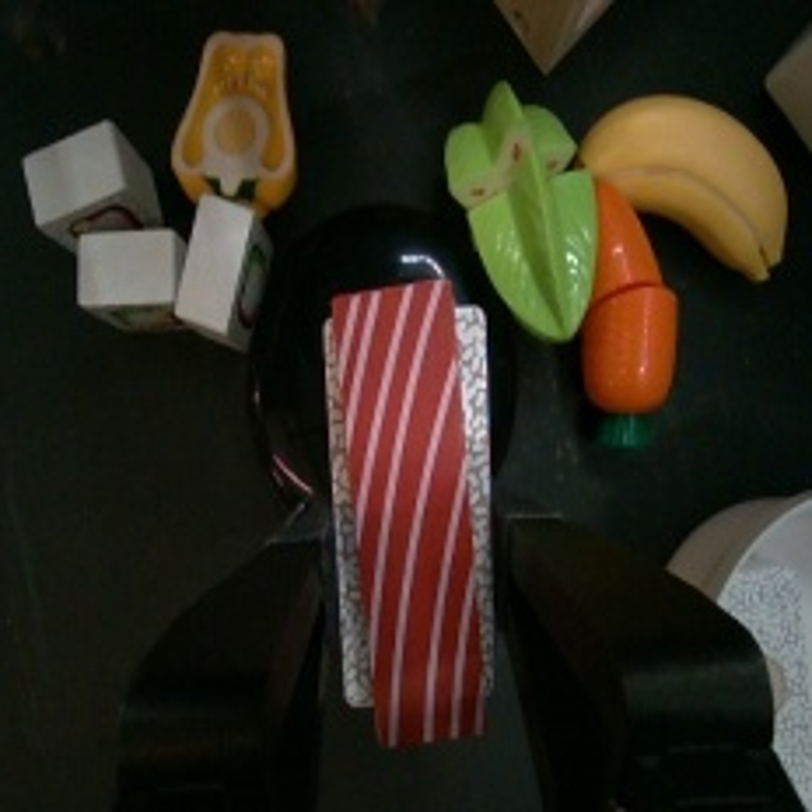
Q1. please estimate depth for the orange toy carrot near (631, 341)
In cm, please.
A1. Estimated at 20.9 centimetres.

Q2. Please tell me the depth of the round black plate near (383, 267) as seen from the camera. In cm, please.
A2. Roughly 23.0 centimetres from the viewpoint.

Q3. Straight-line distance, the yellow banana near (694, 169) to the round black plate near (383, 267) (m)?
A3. Approximately 0.128 metres.

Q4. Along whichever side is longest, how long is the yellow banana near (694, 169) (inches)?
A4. Looks like 3.2 inches.

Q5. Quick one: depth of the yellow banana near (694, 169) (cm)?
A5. Estimated at 21.9 centimetres.

